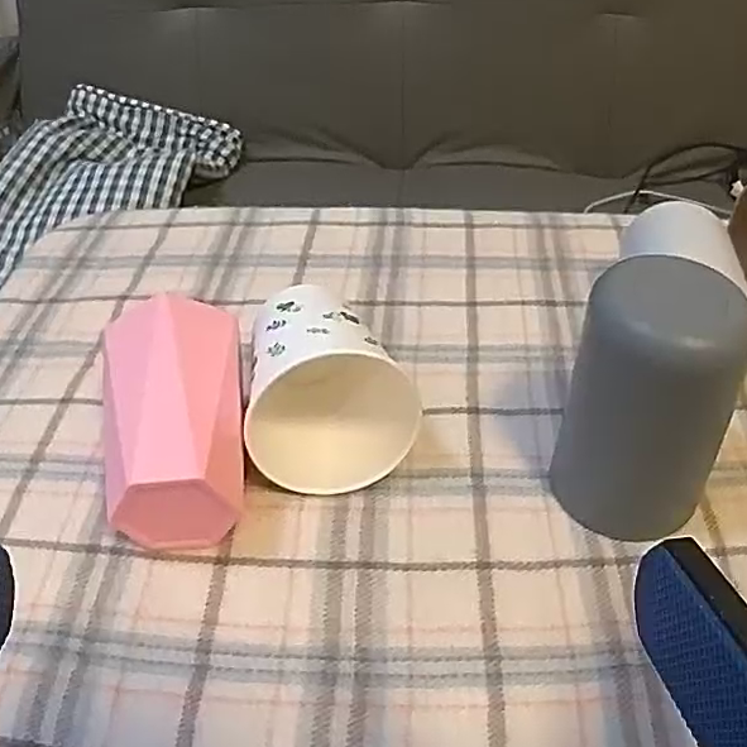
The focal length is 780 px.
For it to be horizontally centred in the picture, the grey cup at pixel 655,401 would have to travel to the left.
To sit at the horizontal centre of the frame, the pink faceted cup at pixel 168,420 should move right.
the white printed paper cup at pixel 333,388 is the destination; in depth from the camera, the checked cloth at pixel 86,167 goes closer
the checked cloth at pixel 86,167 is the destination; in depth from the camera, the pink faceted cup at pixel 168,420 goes farther
